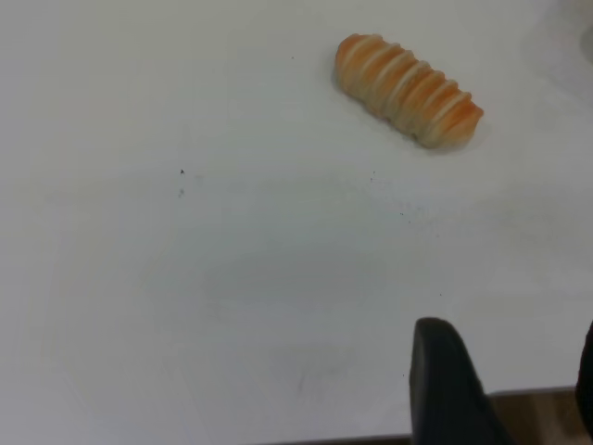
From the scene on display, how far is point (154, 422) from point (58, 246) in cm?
16.5

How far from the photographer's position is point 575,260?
0.468 metres

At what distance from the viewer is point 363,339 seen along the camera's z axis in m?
0.436

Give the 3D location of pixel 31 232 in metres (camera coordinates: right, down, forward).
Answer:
(-0.222, 0.002, 0.470)

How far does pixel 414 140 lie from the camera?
518 mm

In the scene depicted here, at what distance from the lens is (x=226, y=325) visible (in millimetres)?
439

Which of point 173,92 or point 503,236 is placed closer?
point 503,236

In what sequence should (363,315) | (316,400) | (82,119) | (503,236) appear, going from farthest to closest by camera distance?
(82,119) → (503,236) → (363,315) → (316,400)

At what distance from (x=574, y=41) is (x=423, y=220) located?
263mm

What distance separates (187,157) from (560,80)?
36.2cm

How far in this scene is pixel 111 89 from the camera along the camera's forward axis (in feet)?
1.758

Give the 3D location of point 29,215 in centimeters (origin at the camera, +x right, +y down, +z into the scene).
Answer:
(-22.7, -1.2, 47.6)

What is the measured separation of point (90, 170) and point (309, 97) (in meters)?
0.209

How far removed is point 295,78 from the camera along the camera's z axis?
21.51 inches

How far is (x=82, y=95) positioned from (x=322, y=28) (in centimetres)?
24.2

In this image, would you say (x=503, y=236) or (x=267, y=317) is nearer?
(x=267, y=317)

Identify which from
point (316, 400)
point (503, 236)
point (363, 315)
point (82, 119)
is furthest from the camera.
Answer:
point (82, 119)

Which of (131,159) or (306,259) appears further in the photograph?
(131,159)

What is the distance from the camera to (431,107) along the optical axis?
48.6cm

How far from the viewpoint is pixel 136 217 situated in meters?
0.478

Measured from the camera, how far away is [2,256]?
461 mm

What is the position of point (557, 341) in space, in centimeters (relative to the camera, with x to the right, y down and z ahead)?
(19.5, 8.6, 43.9)

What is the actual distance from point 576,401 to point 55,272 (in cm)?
40.8
